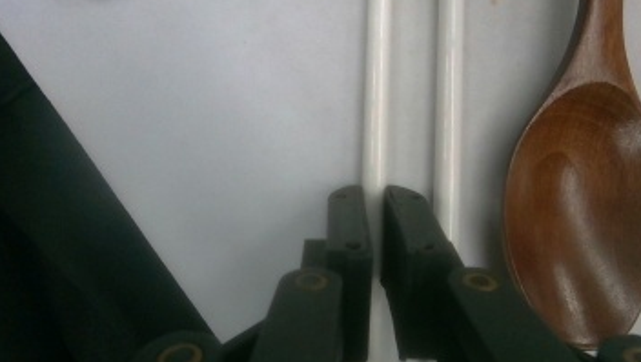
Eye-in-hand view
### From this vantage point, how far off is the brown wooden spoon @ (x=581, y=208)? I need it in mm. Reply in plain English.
102 mm from the camera.

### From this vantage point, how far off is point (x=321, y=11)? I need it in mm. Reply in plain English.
102 mm from the camera.

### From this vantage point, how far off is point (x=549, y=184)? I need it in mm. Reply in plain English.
102 mm from the camera.

